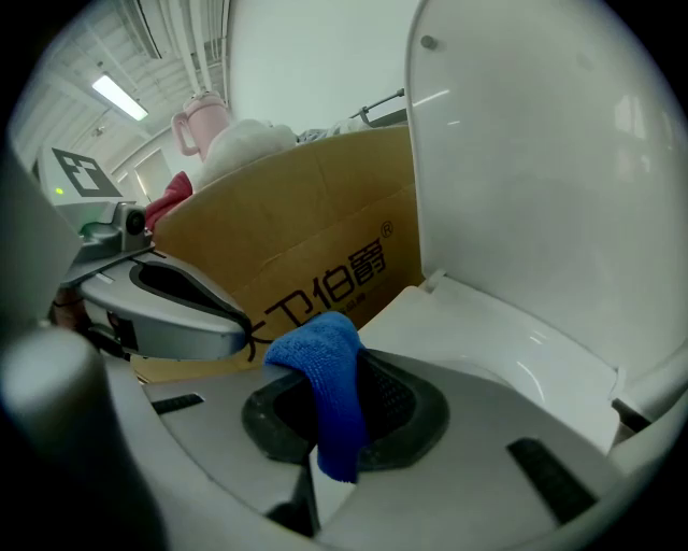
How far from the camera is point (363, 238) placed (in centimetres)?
30.5

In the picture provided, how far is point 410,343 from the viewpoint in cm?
19.0

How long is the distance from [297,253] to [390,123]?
419 mm

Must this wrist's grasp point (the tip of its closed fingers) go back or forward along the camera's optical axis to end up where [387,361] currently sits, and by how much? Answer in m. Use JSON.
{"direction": "back", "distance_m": 0.024}

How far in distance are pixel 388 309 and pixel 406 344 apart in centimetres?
6.2

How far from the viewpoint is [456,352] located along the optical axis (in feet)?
0.52

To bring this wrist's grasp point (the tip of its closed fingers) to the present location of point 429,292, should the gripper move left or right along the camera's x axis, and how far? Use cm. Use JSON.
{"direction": "right", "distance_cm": 13.1}

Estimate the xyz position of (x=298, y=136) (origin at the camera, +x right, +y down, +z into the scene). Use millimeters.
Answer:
(-175, -485, 472)

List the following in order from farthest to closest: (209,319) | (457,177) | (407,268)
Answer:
(407,268) > (457,177) > (209,319)

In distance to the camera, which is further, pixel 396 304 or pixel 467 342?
pixel 396 304

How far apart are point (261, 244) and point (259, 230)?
0.067 ft

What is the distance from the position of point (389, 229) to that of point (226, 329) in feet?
1.06

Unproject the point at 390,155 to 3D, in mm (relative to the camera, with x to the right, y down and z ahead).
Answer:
(82, -217, 262)

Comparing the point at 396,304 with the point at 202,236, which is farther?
the point at 396,304

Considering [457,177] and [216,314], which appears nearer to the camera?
[216,314]

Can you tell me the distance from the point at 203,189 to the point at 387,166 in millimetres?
293

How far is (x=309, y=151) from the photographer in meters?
0.19

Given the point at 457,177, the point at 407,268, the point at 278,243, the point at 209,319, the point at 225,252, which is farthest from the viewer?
the point at 407,268

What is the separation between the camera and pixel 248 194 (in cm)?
17.4

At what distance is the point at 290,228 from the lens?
0.742 feet

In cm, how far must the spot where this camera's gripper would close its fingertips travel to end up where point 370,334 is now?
12.5

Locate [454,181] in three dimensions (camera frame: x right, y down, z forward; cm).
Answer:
(11.6, -9.8, 14.5)

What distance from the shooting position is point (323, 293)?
0.983 feet

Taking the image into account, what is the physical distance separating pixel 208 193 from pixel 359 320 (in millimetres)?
372

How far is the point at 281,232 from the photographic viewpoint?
0.22 meters

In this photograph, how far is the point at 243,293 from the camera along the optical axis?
0.22 meters

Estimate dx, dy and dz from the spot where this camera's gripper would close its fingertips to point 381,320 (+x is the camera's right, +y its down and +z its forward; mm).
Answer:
(57, 19, 124)
